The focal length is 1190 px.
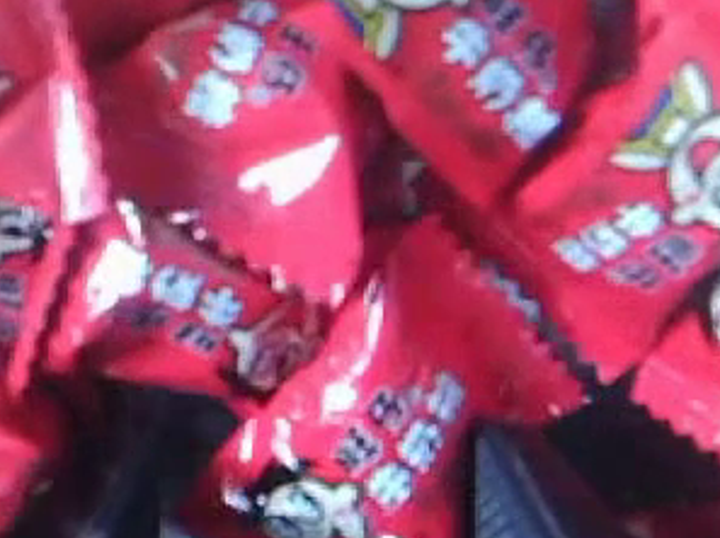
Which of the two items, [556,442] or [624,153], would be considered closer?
[624,153]

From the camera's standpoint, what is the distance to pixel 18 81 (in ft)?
0.34

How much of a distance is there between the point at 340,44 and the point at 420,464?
40mm

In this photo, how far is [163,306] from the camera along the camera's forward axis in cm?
11.4

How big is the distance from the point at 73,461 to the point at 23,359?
14mm

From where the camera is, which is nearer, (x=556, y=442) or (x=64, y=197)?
(x=64, y=197)

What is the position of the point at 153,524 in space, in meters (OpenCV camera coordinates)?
(-0.020, 0.025, 0.117)

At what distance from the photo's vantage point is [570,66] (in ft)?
0.35

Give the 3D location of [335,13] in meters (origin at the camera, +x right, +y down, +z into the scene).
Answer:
(-0.002, -0.022, 0.101)

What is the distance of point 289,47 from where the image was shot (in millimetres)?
108

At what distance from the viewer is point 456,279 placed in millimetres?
116

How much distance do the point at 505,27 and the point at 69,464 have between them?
0.179ft

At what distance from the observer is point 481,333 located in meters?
0.12

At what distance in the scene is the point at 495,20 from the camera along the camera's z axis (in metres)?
0.10

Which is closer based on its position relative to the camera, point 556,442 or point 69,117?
point 69,117

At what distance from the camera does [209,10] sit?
0.11 m

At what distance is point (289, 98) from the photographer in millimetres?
109

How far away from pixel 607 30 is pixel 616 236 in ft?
0.06

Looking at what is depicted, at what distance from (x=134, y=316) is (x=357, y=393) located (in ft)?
0.07

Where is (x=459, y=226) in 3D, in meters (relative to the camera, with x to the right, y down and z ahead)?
(0.010, -0.004, 0.119)
